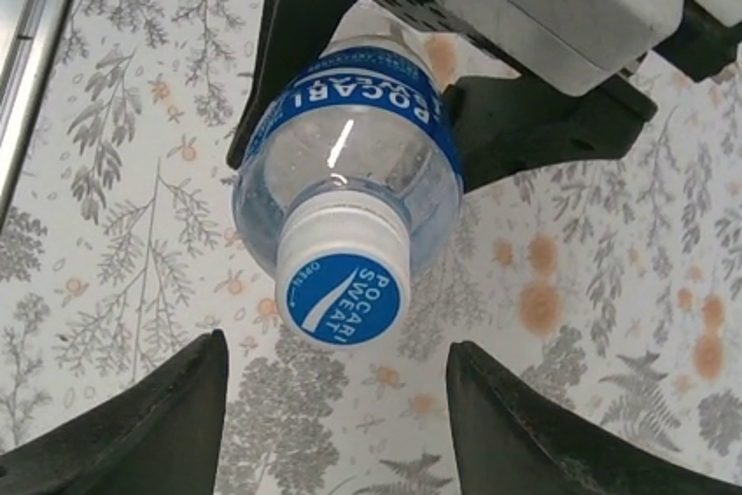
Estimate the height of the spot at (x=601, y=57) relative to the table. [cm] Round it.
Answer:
Its height is 34 cm.
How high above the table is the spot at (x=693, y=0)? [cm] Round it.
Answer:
Its height is 35 cm.
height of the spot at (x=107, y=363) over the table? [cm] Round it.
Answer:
It's 0 cm up.
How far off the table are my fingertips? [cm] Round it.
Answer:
I'd estimate 29 cm.
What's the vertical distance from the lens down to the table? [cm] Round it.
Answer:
It's 43 cm up.
